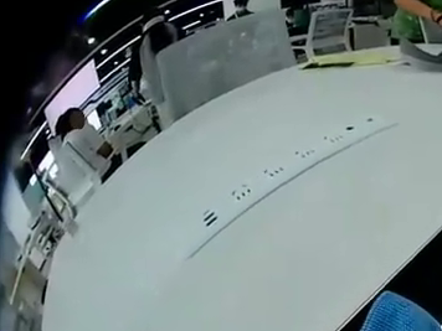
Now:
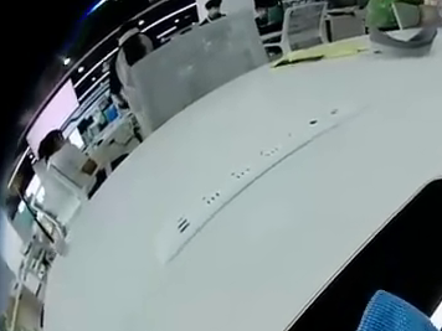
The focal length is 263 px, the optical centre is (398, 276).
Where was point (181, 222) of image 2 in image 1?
[208, 215]
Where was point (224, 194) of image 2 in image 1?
[255, 191]
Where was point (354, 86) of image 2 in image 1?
[387, 96]
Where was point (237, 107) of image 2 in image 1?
[266, 105]
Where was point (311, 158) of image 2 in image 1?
[348, 164]
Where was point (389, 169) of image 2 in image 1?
[429, 183]
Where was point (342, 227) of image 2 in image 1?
[384, 237]
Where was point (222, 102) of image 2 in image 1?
[250, 99]
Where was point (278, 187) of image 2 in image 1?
[315, 191]
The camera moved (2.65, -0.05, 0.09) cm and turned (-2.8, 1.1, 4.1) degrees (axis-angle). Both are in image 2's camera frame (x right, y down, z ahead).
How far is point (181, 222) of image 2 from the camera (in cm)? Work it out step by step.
Match in image 1: (208, 215)
Lens distortion: too large to triangulate
Estimated depth: about 20.5 cm
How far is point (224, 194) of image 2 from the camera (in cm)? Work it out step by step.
Match in image 1: (255, 191)
Lens distortion: too large to triangulate
Estimated depth: about 22.1 cm
